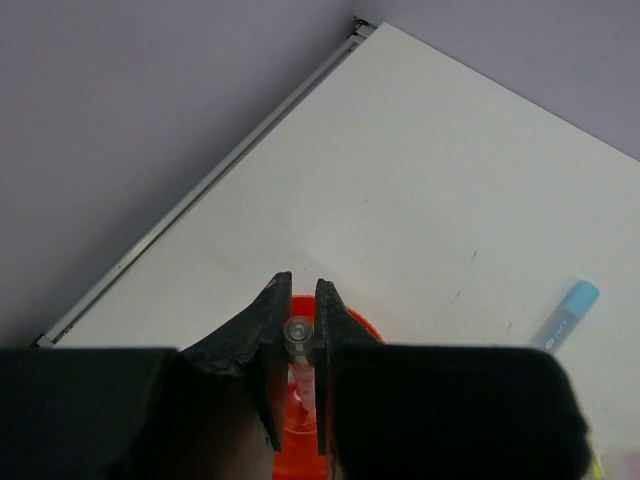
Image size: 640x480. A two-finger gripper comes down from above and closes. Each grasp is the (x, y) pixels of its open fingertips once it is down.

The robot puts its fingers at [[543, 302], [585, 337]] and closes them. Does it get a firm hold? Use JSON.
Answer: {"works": true}

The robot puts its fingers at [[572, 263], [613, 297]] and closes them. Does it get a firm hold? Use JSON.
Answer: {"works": false, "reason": "misses"}

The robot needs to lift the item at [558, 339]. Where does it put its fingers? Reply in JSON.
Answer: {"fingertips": [[547, 303], [583, 333]]}

